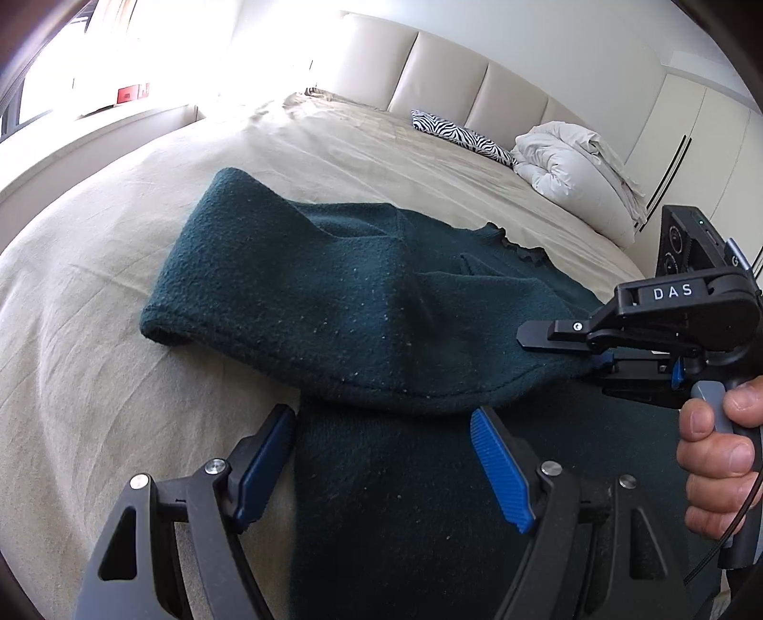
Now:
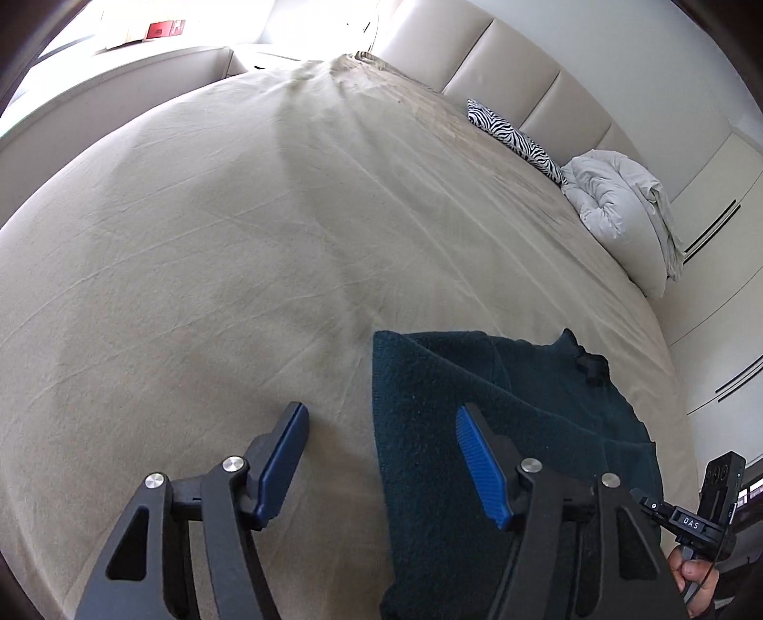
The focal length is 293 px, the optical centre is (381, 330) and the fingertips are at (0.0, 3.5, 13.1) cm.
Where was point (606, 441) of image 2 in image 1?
[563, 302]
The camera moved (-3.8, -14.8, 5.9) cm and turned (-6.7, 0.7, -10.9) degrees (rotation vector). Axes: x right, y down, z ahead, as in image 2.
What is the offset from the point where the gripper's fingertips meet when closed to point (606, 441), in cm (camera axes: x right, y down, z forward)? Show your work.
Match in image 1: (563, 302)
Lens distortion: too large to triangulate
Estimated depth ≈ 20.8 cm
Right of the camera ≈ 22.1 cm
Down from the camera ≈ 11.0 cm
From the fingertips = (right, down, depth) - fingertips = (22.1, 11.0, 20.8) - (0.0, 3.5, 13.1) = (22.1, 7.5, 7.7) cm
Between the fingers? no
